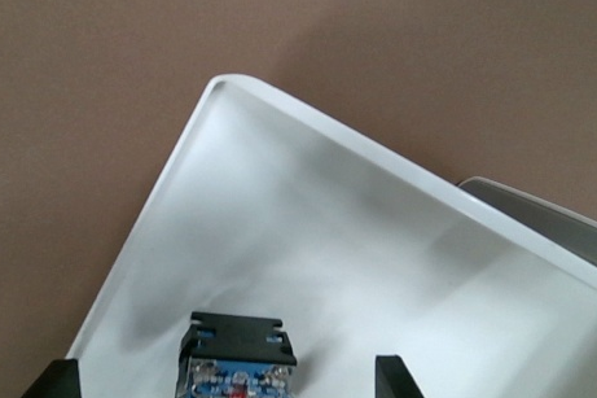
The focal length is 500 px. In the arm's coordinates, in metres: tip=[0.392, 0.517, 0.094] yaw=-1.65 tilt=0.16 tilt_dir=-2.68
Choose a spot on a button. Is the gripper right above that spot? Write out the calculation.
Button: at (236, 394)
Going straight down, the gripper lands at: (227, 366)
Gap right in the picture ≈ 0.002 m
Gap up in the picture ≈ -0.001 m
Picture right, in the arm's axes = (cos(yaw), sin(yaw)) = (cos(-1.65), sin(-1.65)) = (-0.079, -0.997)
Picture up, in the arm's axes = (-sin(yaw), cos(yaw)) = (0.997, -0.079)
Move = gap right × picture right + gap up × picture up = 0.002 × (-0.079, -0.997) + (-0.001) × (0.997, -0.079) = (-0.001, -0.002) m
New position = tip + move = (0.392, 0.517) + (-0.001, -0.002) = (0.391, 0.515) m
Length of the move = √((-0.001)² + (-0.002)²) = 0.002 m
Lined up (within 0.02 m)? 0.002 < 0.02, so yes
